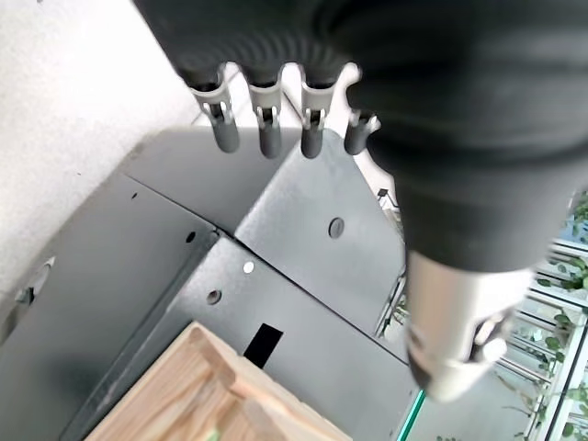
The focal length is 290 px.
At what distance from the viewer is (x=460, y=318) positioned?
0.241 feet

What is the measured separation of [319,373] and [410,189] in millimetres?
371

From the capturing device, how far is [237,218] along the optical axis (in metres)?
0.25

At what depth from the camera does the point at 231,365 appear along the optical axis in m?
0.19

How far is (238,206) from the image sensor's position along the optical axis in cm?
25.6

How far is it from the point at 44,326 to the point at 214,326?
0.23 meters

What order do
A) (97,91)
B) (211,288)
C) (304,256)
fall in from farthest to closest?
(97,91) > (304,256) > (211,288)

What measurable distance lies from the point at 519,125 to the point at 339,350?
400 mm

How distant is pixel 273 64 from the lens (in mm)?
77

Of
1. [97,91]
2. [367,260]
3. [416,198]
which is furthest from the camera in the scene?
[97,91]

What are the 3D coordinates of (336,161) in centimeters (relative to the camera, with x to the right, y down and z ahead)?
(3.8, -7.9, 30.2)

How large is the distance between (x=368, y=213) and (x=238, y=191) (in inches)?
7.04

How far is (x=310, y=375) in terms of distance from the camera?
0.37 m

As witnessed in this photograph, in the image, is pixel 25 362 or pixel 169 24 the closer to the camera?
pixel 169 24

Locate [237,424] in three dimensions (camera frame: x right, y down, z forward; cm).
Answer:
(-3.5, 10.6, 16.3)

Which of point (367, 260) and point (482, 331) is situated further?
point (367, 260)

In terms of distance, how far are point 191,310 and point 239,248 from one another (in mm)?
62

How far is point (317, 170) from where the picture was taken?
0.29m

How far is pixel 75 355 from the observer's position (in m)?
0.26

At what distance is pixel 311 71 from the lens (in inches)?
4.35

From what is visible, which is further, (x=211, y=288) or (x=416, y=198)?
(x=211, y=288)

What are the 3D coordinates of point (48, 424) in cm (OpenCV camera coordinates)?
(-19.8, 14.7, 22.4)

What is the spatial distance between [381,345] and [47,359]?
454 millimetres
